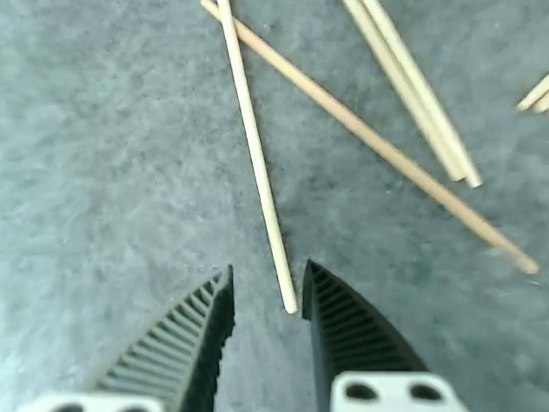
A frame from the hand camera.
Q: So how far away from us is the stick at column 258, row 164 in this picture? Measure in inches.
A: 6.9 in
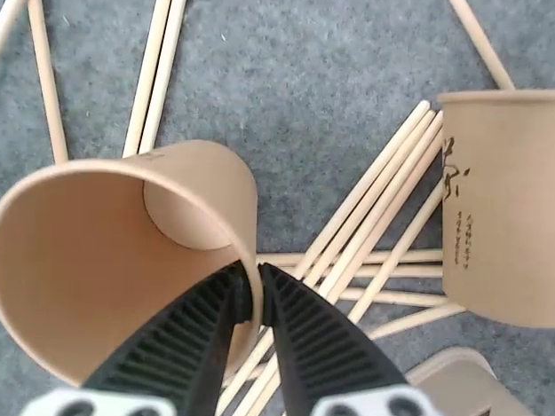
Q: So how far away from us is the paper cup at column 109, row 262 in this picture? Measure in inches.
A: 6.4 in
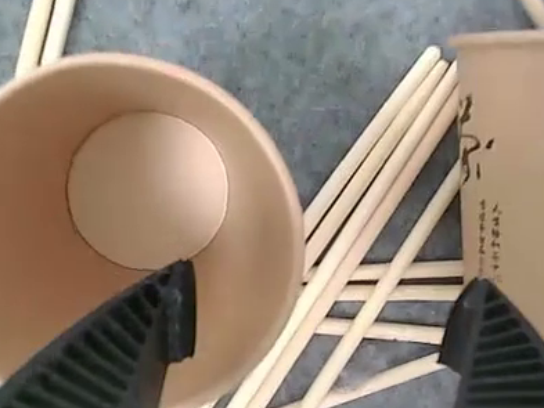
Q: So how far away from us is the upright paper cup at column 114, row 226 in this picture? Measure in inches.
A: 8.1 in
